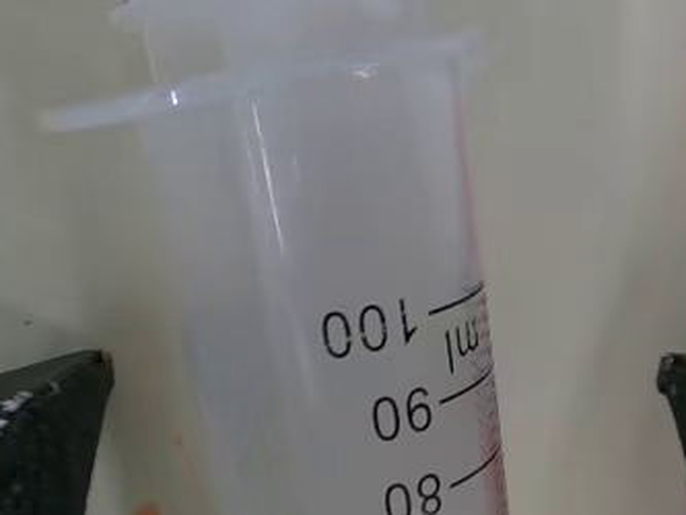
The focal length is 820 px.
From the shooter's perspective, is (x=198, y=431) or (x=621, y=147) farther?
(x=621, y=147)

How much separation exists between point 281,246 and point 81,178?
0.091 feet

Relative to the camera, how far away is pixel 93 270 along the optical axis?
0.310ft

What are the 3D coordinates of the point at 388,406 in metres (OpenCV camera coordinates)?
(0.005, 0.016, 0.086)

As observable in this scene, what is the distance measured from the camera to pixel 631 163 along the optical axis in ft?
0.51

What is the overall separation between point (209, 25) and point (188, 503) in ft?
0.19

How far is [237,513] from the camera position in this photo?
8.8 cm

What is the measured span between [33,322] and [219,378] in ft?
0.08

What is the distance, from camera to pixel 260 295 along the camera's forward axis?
0.08 m

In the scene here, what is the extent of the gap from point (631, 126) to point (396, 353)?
9.4 cm

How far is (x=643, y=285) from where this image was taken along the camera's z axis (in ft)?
0.52

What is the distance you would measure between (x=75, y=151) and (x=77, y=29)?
0.53 inches

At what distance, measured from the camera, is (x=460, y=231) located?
9.3 cm

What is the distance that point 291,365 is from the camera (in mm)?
84

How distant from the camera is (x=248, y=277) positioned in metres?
0.08

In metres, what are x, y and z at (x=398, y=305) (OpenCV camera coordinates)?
(0.006, 0.005, 0.082)

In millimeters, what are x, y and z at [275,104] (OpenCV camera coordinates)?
(-6, -14, 77)

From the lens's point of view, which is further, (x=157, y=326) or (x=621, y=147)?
(x=621, y=147)

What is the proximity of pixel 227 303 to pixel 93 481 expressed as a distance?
0.100 feet

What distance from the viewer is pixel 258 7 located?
84 millimetres
